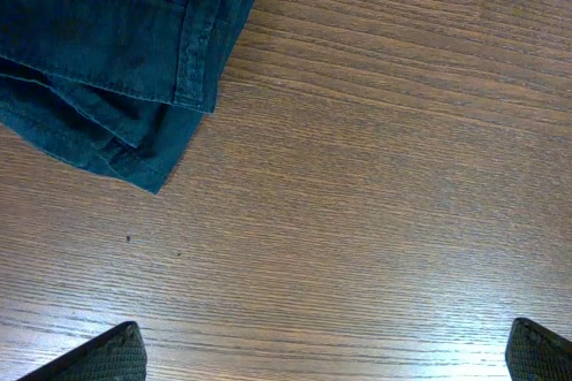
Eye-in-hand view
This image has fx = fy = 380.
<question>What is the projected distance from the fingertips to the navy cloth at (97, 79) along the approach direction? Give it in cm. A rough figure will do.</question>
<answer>10 cm</answer>
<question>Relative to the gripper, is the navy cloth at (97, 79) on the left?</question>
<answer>yep</answer>
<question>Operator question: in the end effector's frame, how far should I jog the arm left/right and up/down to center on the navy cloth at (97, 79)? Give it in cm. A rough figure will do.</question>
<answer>left: 10 cm, up: 5 cm</answer>
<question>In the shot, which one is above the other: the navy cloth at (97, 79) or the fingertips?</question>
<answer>the navy cloth at (97, 79)</answer>
